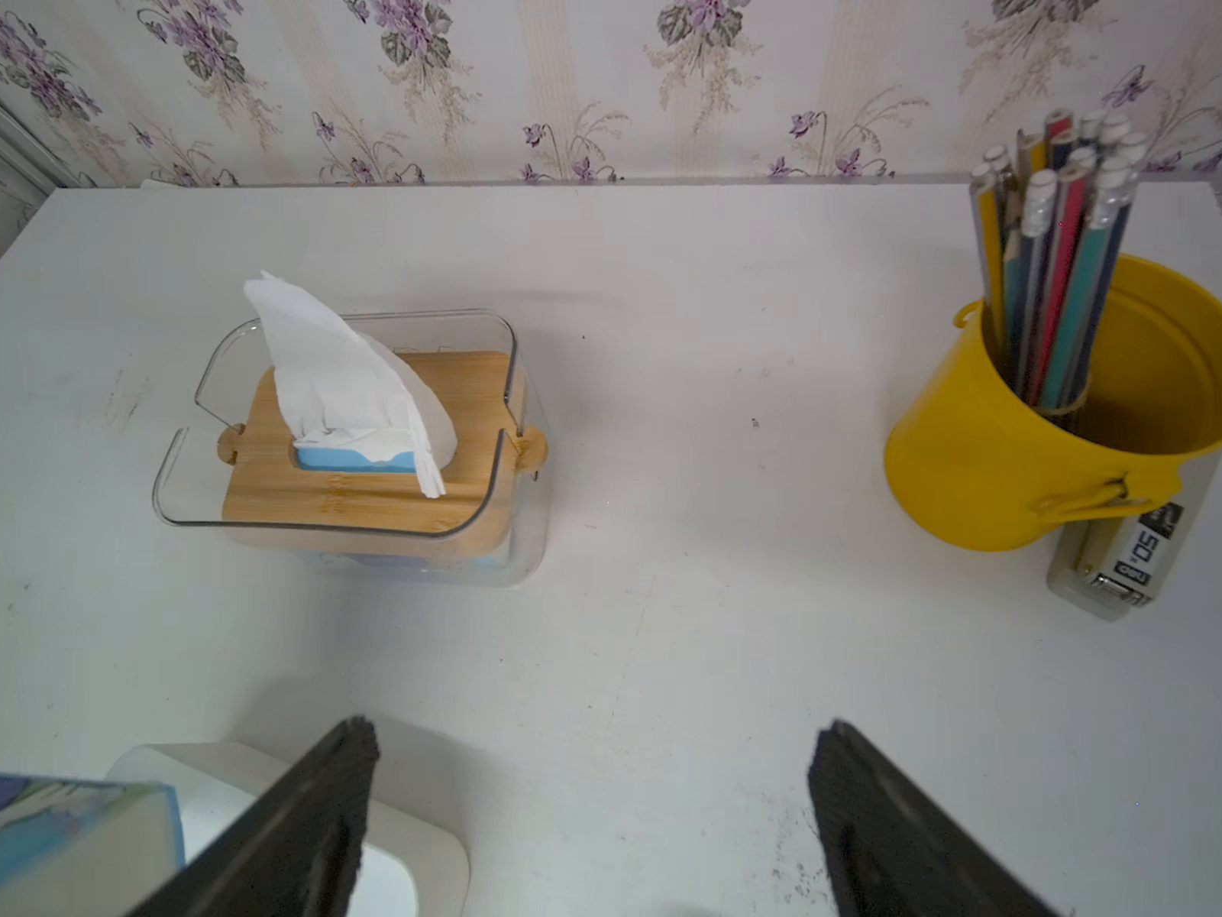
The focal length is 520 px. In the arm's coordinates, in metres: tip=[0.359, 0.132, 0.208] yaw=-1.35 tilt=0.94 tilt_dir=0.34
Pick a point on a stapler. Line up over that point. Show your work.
Stapler: pixel (1129, 555)
Where the gripper would land: (645, 741)
Error right in the image ≈ 0.239 m
Error up in the image ≈ 0.078 m
Image right, in the arm's axes = (cos(yaw), sin(yaw)) = (cos(-1.35), sin(-1.35)) = (0.219, -0.976)
Image up, in the arm's axes = (-sin(yaw), cos(yaw)) = (0.976, 0.219)
Move = error right × image right + error up × image up = 0.239 × (0.219, -0.976) + 0.078 × (0.976, 0.219) = (0.128, -0.216) m
Goal = tip + move = (0.359, 0.132) + (0.128, -0.216) = (0.487, -0.084) m
Length of the move = √(0.128² + (-0.216)²) = 0.251 m
Lined up before moving (within 0.02 m)? 0.251 ≥ 0.02, so no
